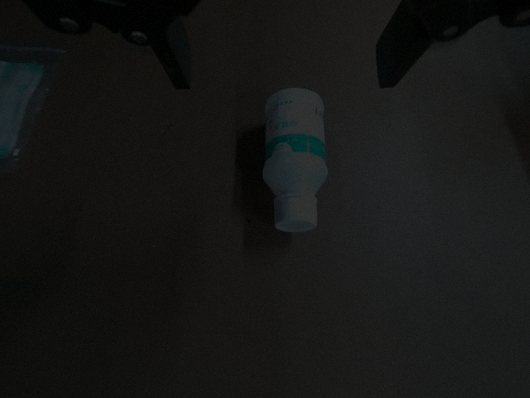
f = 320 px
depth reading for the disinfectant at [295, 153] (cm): 21.6
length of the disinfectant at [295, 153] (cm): 10.4
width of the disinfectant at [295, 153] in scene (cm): 4.1
